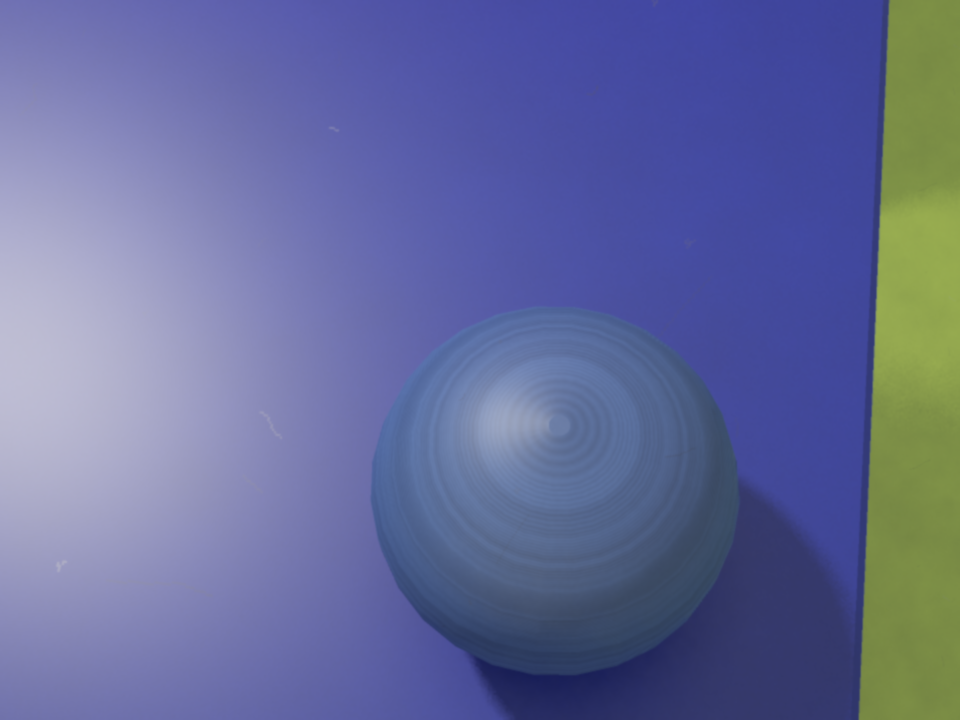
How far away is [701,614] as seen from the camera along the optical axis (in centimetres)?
27.2

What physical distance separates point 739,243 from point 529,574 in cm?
11.8

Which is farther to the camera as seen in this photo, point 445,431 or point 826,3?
point 826,3

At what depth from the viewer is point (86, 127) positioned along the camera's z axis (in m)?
0.320

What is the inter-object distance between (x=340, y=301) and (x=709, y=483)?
10.7 cm

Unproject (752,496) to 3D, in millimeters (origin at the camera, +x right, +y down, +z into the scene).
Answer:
(57, 28, 281)

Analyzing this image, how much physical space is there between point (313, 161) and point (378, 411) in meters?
0.065

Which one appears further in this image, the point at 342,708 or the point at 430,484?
the point at 342,708

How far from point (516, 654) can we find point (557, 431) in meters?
0.041

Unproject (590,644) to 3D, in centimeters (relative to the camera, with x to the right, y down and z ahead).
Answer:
(1.8, 4.7, 22.5)

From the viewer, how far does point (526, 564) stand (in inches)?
8.52

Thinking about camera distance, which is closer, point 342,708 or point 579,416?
point 579,416

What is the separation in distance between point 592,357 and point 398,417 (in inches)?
1.41

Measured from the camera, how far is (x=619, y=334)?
0.233 m

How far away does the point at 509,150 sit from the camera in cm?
31.5

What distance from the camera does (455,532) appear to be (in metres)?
0.220

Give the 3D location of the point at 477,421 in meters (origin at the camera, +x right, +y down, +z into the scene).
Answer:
(0.000, 0.010, 0.221)

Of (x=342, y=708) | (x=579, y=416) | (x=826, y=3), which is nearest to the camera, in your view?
(x=579, y=416)

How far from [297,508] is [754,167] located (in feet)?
0.425

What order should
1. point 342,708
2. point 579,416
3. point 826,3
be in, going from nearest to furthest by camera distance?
point 579,416 → point 342,708 → point 826,3

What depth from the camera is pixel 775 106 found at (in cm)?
31.8

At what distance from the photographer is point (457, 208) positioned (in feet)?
1.014

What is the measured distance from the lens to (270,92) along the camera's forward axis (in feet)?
1.058
